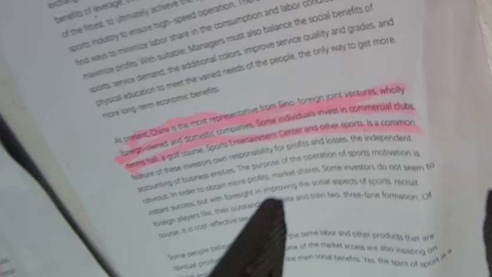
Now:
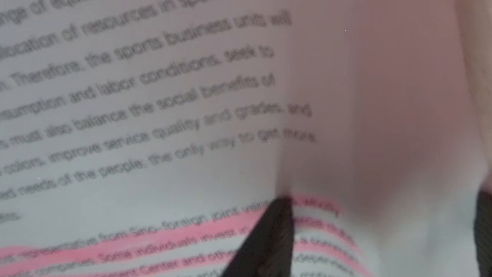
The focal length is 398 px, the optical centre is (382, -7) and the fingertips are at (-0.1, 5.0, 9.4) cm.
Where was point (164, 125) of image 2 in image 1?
[310, 32]
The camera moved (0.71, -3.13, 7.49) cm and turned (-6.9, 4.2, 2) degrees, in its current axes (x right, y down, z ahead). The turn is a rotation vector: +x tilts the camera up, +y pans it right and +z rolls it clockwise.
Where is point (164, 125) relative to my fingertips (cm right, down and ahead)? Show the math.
In image 1: (310, 32)
Lens distortion: small
Without the rotation = (310, 32) rotated by (6.9, -4.2, -2) degrees = (280, -13)
Shift in y = -13 - 125 = -138 px
Pixels from centre = -13 - (-7) = -6 px
Depth = (focal length * move down - pixels from centre * move ahead) / shift = (398 * (-3.13) - (-6) * 7.49) / (-138) = (-1245.74 - (-44.94)) / (-138) = -1200.8 / (-138) = 8.7 cm
Right of the camera ~ -4.8 cm
Down from the camera ~ 2.7 cm
Offset = (right, down, depth) - fingertips = (-4.8, 2.7, 8.7) - (-0.1, 5.0, 9.4) = (-4.7, -2.3, -0.7) cm
Between the fingers? no
